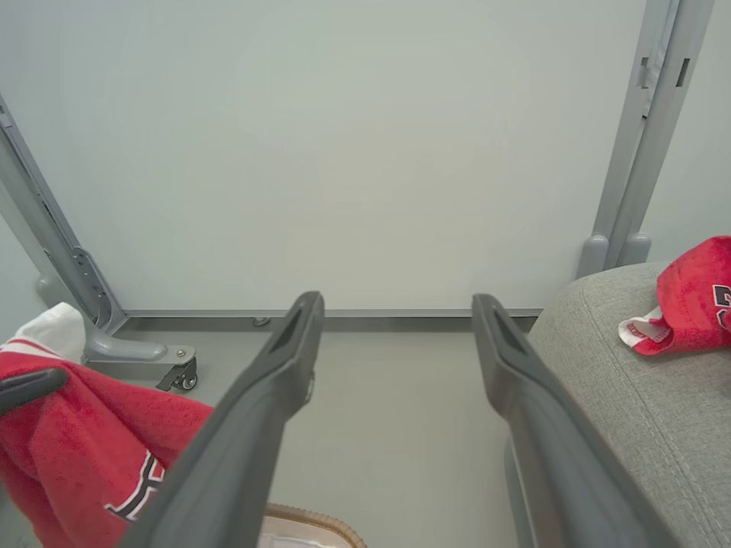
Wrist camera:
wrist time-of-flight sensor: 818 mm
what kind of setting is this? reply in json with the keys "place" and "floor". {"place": "indoor area enclosed by pale panels with grey metal frames", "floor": "smooth, plain, pale grey"}
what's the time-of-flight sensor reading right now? it reads 818 mm
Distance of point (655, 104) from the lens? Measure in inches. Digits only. 19.0
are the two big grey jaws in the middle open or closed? they're open, with a wide gap between them.
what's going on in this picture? a gripper's grey jaws reach out over a pale floor, with red and white cloths on either side, a grey padded piece of furniture on the right and pale panels behind.
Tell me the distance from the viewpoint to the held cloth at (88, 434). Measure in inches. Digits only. 7.5
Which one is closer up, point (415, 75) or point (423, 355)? point (415, 75)
